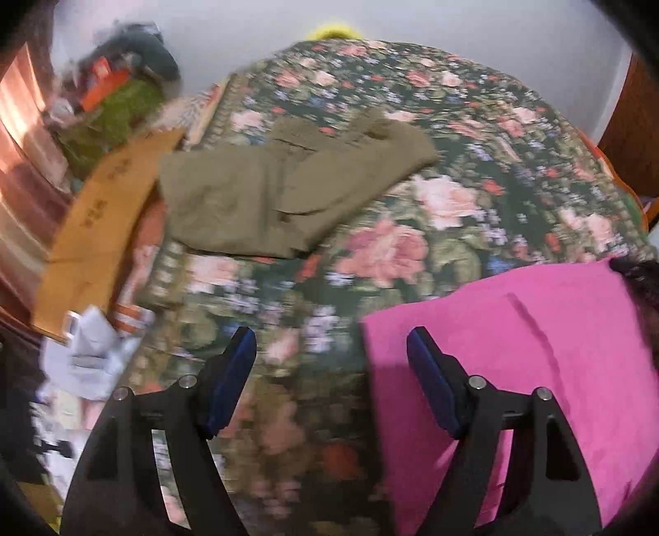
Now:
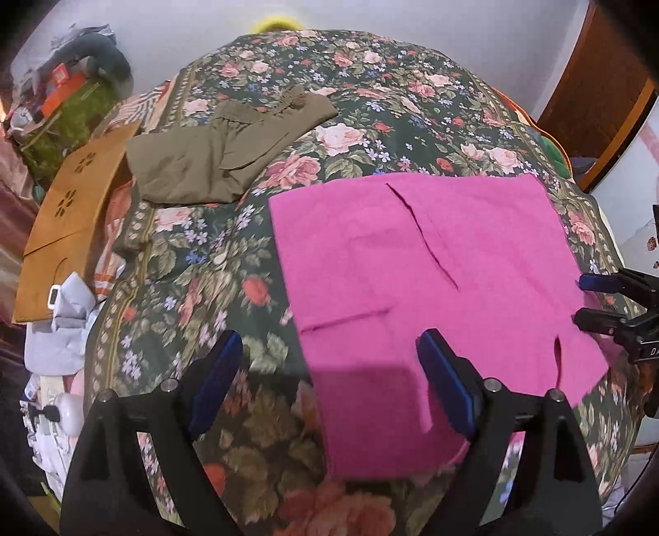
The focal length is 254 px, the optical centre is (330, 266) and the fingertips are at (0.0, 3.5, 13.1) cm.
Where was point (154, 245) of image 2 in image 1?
[187, 309]
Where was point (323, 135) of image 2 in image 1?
[424, 191]
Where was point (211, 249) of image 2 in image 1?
[263, 323]
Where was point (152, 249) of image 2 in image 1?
[185, 313]
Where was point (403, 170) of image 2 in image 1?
[522, 258]
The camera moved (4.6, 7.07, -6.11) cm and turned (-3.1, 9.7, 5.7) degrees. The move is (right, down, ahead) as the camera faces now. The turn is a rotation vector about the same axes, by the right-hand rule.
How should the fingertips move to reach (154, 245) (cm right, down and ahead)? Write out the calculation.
Match in image 1: (187, 309)
Lens distortion: too large to triangulate
Depth ≈ 25.0 cm
Right of the camera ≈ -21.2 cm
Down from the camera ≈ -2.5 cm
From the fingertips = (right, down, depth) − fingertips = (-21.2, -2.5, 25.0) − (0.0, 3.5, 13.1) = (-21.2, -6.0, 11.9) cm
If I closed now, would that point be between the fingertips? no
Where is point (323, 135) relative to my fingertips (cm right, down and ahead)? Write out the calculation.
Match in image 1: (424, 191)
Lens distortion: too large to triangulate
Depth ≈ 26.2 cm
Right of the camera ≈ -0.9 cm
Down from the camera ≈ -14.9 cm
From the fingertips = (right, down, depth) − fingertips = (-0.9, -14.9, 26.2) − (0.0, 3.5, 13.1) = (-0.9, -18.4, 13.1) cm
If I closed now, would that point be between the fingertips? no
